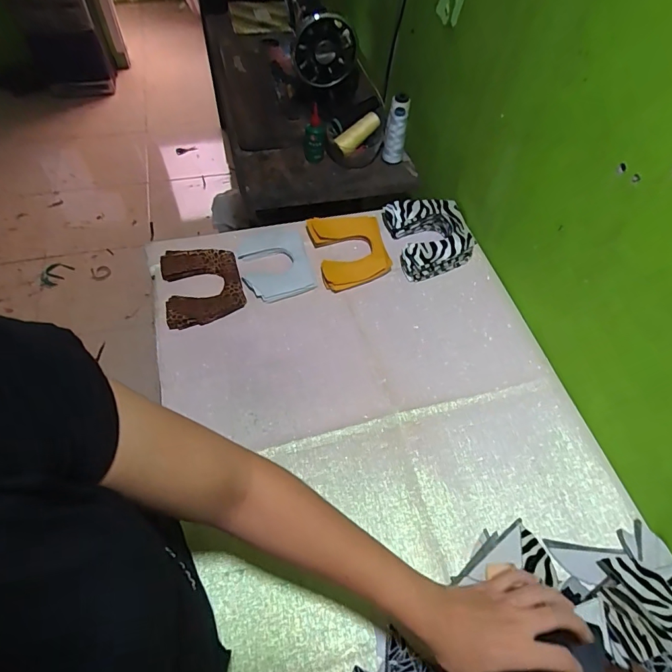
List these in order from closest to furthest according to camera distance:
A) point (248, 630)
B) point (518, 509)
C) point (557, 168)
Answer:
point (248, 630) < point (518, 509) < point (557, 168)

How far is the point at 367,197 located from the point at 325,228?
7.64 inches

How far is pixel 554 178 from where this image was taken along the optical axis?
2.137 ft

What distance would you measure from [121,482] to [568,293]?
638 mm

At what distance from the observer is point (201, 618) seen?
412 millimetres

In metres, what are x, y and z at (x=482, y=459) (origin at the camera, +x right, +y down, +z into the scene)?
(0.207, 0.174, 0.613)

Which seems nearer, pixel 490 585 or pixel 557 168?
pixel 490 585

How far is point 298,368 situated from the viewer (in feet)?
2.27

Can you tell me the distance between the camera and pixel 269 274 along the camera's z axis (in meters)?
0.77

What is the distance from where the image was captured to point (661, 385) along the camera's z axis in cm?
51.5

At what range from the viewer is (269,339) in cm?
72.0

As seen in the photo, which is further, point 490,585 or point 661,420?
point 661,420

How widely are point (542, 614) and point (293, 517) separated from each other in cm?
23.7

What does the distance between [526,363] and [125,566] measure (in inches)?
24.14

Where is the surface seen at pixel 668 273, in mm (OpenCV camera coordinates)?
(381, -71, 498)

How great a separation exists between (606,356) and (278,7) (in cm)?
132.3

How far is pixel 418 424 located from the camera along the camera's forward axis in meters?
0.64

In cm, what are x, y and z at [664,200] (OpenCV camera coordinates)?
(36.2, -14.9, 47.9)

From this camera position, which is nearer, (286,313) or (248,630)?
(248,630)

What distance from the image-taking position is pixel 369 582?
375 mm

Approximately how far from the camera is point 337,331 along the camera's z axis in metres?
0.73

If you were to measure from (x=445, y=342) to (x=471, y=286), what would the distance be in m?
0.13

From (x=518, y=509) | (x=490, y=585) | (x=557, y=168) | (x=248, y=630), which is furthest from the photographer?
(x=557, y=168)
